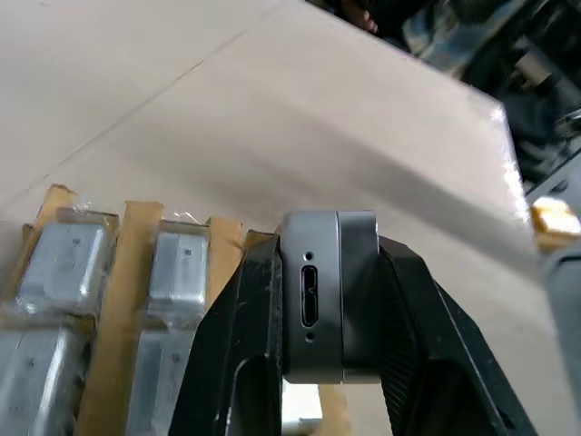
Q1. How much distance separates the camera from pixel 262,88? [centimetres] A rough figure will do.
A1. 38

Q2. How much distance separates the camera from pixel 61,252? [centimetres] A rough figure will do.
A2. 16

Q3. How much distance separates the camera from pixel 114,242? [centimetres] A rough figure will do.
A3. 17

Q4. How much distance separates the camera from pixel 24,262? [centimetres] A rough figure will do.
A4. 16

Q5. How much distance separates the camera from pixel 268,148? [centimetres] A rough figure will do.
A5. 32

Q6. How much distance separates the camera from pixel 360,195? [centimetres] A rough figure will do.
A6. 32

